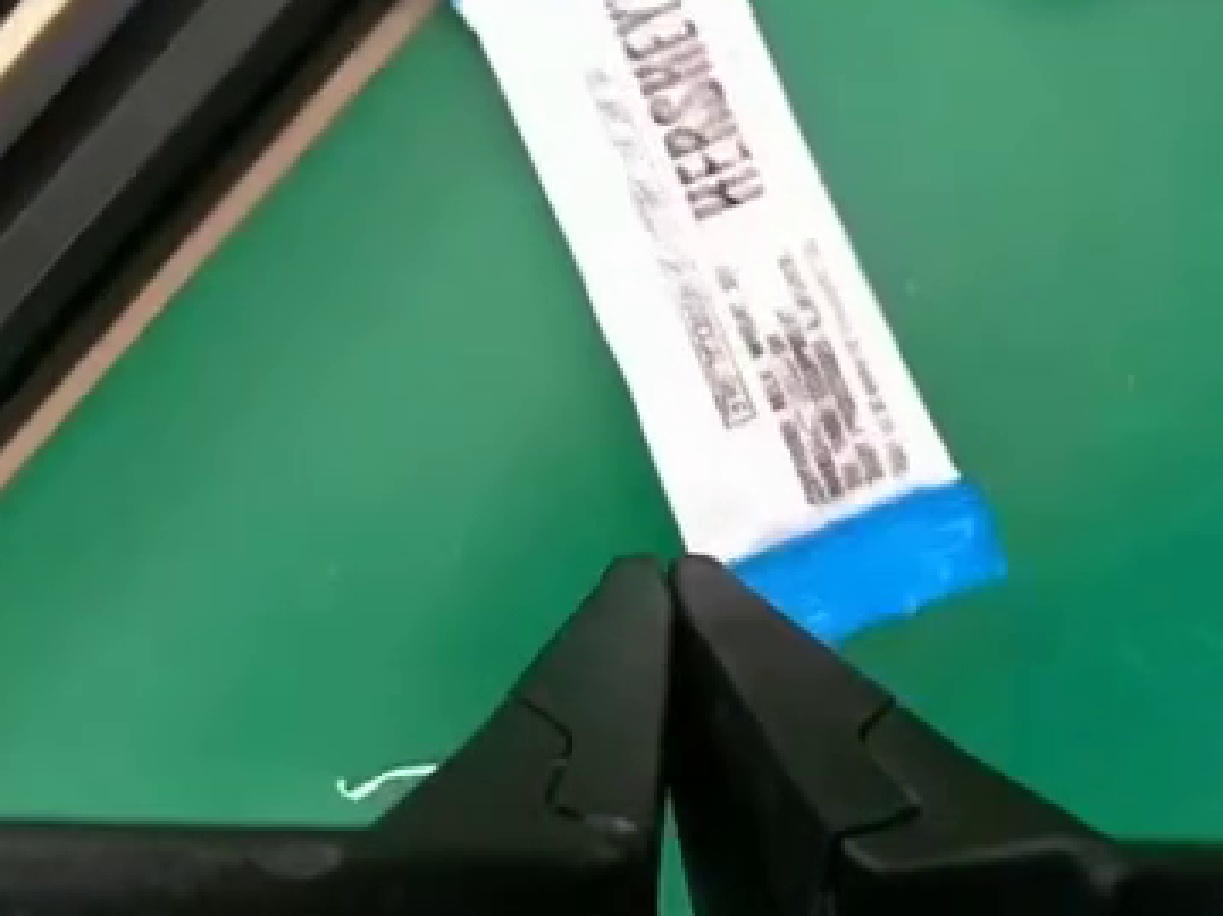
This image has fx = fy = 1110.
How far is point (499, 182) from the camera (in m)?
0.132
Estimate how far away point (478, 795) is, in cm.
6.1
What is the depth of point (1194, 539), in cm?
12.2
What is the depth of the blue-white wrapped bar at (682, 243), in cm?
12.7
